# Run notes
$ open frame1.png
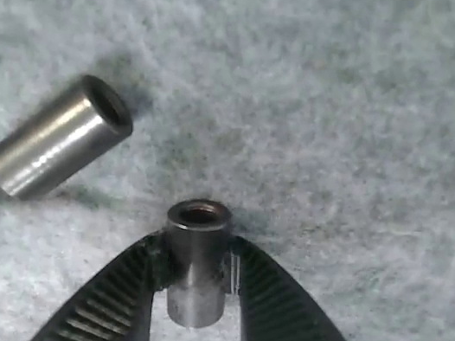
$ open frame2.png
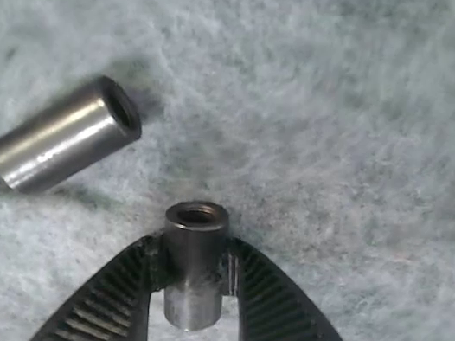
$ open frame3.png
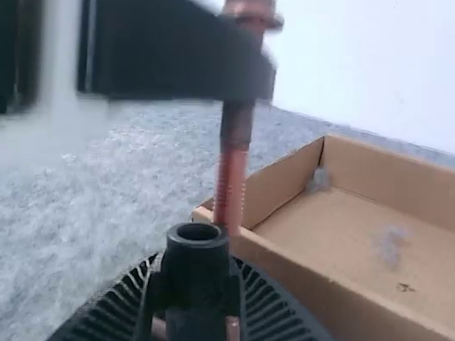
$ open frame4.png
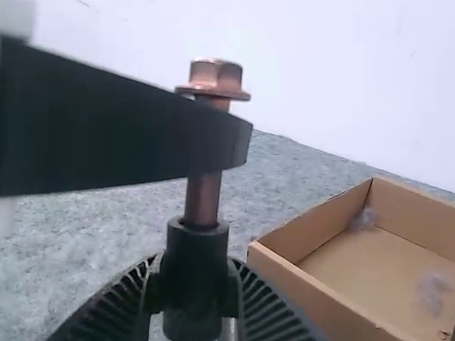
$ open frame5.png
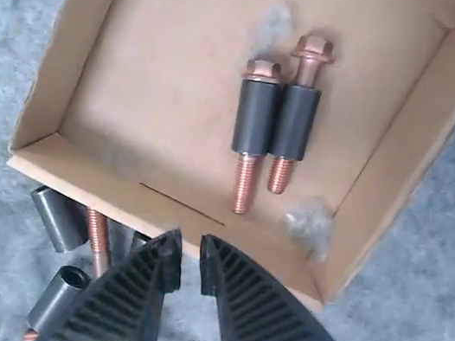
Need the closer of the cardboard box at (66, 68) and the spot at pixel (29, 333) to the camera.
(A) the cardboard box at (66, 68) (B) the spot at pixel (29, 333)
(A)
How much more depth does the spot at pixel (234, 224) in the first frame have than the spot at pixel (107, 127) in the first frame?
27 millimeters.
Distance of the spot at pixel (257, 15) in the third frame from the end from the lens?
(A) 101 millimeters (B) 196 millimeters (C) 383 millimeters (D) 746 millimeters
(A)
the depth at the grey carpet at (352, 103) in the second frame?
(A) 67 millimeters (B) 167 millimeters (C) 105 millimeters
(C)
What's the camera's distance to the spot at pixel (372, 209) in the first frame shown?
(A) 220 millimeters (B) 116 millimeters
(B)
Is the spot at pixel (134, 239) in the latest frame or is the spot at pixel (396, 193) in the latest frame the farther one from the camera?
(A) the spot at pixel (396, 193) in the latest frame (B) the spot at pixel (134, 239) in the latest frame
(B)
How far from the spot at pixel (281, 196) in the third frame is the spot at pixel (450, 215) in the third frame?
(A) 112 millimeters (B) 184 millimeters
(A)
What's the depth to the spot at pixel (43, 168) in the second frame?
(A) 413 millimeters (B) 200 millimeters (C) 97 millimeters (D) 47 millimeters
(C)
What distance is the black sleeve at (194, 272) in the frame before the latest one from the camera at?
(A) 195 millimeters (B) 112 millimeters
(B)
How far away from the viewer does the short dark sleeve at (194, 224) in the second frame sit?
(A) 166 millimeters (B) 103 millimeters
(B)
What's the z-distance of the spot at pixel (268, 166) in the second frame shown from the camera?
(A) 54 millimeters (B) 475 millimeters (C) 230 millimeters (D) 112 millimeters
(D)
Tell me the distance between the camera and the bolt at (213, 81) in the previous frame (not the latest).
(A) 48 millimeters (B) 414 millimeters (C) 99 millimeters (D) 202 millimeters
(C)
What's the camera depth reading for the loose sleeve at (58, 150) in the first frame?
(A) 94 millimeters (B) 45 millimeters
(A)
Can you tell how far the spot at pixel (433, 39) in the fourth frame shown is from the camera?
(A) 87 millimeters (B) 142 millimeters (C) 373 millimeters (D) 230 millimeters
(C)
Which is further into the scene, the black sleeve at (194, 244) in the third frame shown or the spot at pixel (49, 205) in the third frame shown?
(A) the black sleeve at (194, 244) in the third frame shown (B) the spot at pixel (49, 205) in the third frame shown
(B)
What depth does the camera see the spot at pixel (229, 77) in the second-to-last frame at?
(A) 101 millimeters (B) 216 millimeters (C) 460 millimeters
(A)
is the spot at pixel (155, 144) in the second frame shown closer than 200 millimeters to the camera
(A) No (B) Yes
(B)
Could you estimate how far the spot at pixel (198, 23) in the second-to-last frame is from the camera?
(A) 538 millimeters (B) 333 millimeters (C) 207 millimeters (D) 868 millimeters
(A)
